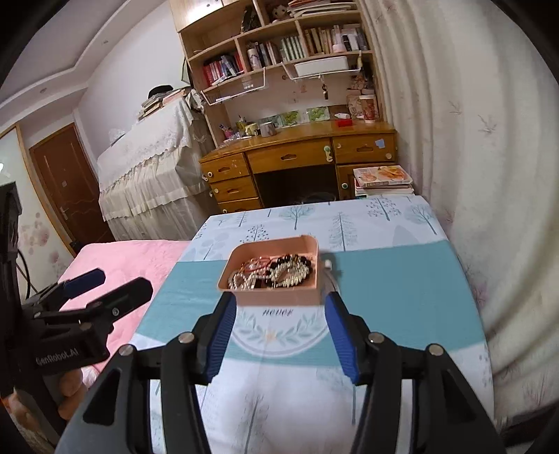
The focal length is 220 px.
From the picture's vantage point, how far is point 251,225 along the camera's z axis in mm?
582

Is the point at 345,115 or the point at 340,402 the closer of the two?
the point at 340,402

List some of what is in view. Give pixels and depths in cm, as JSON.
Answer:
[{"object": "jewelry", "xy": [273, 272], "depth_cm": 39.7}]

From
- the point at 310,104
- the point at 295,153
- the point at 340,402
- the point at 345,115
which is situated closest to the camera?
the point at 340,402

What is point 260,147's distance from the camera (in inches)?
44.34

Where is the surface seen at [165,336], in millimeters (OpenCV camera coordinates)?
(-229, 191, 352)

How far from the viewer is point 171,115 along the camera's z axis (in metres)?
1.185

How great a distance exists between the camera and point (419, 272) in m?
0.319

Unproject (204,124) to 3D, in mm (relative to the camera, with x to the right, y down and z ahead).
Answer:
(-564, -858, 1344)

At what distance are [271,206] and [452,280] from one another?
1.289 metres

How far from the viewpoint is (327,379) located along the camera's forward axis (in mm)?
237

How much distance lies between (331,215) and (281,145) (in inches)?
29.17

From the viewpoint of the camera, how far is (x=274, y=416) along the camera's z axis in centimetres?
21.0

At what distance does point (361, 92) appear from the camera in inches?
43.16

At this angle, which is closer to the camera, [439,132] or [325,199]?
[439,132]

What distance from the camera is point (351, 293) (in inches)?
13.25

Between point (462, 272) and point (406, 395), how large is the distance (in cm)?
24.2

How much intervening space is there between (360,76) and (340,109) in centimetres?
31.1
